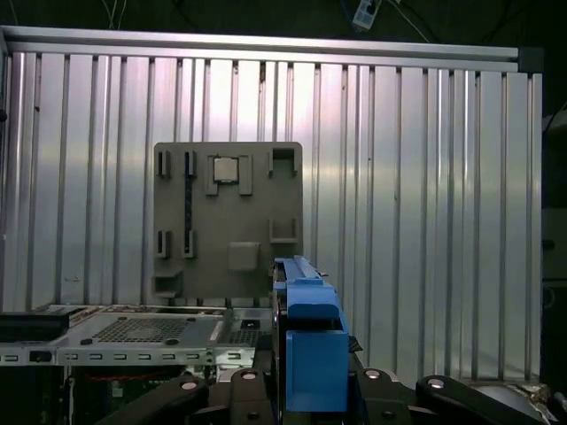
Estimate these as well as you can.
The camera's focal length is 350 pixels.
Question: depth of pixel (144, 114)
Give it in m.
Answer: about 0.500 meters

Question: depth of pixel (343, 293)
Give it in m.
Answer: about 0.505 meters

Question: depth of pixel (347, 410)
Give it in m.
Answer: about 0.113 meters

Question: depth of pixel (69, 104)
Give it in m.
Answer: about 0.496 meters

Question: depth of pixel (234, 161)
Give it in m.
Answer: about 0.488 meters

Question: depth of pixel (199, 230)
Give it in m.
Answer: about 0.489 meters

